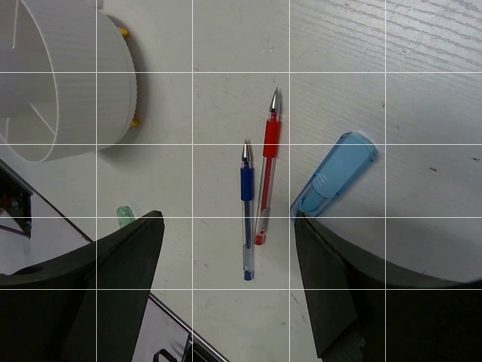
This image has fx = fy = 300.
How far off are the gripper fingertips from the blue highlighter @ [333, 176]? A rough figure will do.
Around 4 in to the blue highlighter @ [333, 176].
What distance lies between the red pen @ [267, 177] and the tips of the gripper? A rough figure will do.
It measures 4 in.
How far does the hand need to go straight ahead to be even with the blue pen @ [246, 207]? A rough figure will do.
3 in ahead.
